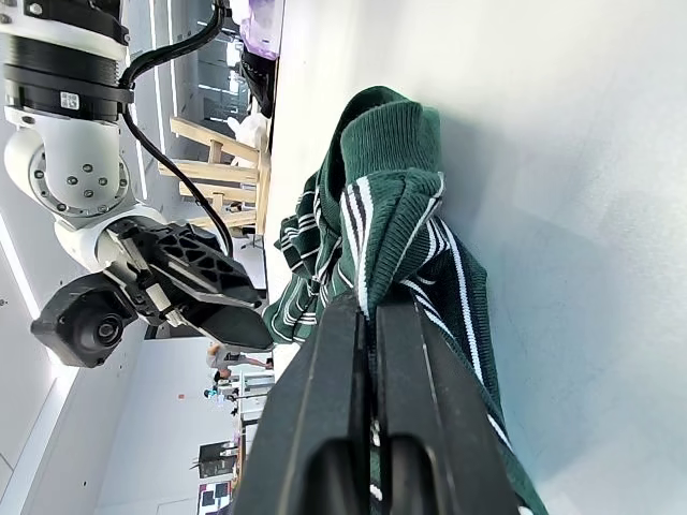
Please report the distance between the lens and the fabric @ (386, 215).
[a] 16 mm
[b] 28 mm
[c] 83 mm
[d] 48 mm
[c] 83 mm
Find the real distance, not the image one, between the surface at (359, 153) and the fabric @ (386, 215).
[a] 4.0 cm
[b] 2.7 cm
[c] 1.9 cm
[a] 4.0 cm
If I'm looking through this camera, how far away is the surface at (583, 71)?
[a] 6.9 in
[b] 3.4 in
[b] 3.4 in
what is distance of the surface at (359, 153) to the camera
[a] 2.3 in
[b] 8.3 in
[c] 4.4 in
[c] 4.4 in
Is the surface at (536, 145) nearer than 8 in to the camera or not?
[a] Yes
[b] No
[a] Yes
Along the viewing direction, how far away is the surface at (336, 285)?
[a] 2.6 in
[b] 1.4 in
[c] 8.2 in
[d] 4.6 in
[d] 4.6 in
